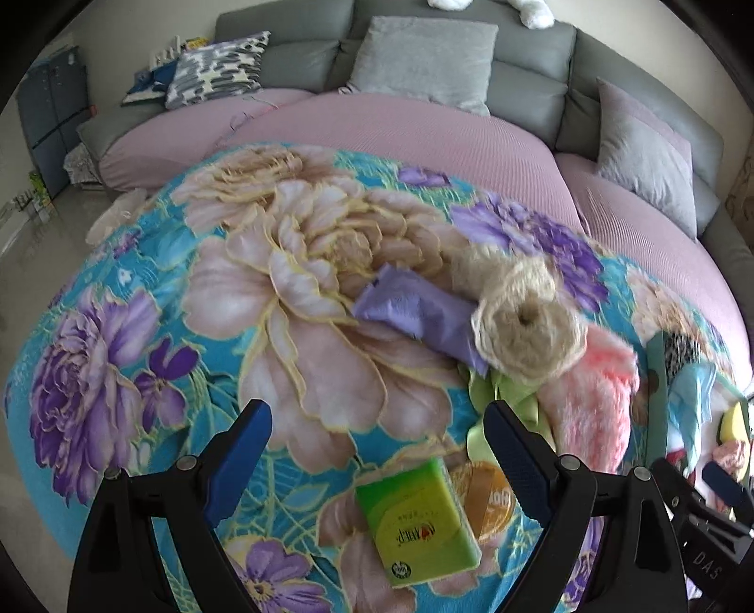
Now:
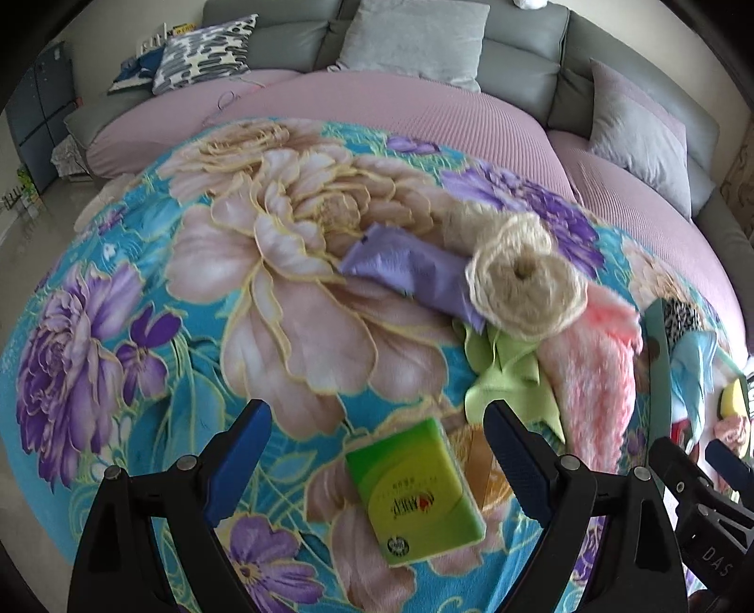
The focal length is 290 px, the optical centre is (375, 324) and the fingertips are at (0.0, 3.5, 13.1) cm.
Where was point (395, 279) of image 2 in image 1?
[405, 324]
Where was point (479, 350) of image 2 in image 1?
[482, 393]
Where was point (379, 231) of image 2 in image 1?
[390, 274]
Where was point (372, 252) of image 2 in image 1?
[383, 297]
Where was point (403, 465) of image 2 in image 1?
[408, 499]
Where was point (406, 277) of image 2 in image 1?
[416, 323]
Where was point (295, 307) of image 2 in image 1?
[309, 347]
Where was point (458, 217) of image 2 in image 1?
[466, 262]
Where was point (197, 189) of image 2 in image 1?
[211, 220]
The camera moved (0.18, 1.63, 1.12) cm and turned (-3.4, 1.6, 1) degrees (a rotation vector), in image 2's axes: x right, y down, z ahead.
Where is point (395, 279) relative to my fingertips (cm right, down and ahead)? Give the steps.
Same point in image 1: (405, 324)
Lens distortion: small
Corrected for the turn = (405, 324) rotated by (3.4, -1.6, -1) degrees = (397, 306)
Disparity in y = 306 - 279 = 27 px
Pixels from centre = 306 - 324 = -18 px
Depth = (focal length * move down - pixels from centre * move ahead) / disparity = (290 * 1.63 - (-18) * 1.12) / 27 = (472.7 - (-20.16)) / 27 = 492.86 / 27 = 18.3 cm
Right of the camera = (x - centre x) * depth / focal length = (395 - 375) * 18.3 / 290 = 1.3 cm
Down from the camera = (y - centre y) * depth / focal length = (279 - 324) * 18.3 / 290 = -2.8 cm
Offset = (right, down, depth) - fingertips = (1.3, -2.8, 18.3) - (0.0, 3.5, 13.1) = (1.3, -6.3, 5.2) cm
Between the fingers? no
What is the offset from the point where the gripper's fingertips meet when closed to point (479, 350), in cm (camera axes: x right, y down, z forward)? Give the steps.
Same point in image 1: (482, 393)
Lens distortion: too large to triangulate
Depth ~ 17.0 cm
Right of the camera ~ 6.3 cm
Down from the camera ~ 1.6 cm
Offset = (right, down, depth) - fingertips = (6.3, 1.6, 17.0) - (0.0, 3.5, 13.1) = (6.3, -1.9, 3.9) cm
Between the fingers? no
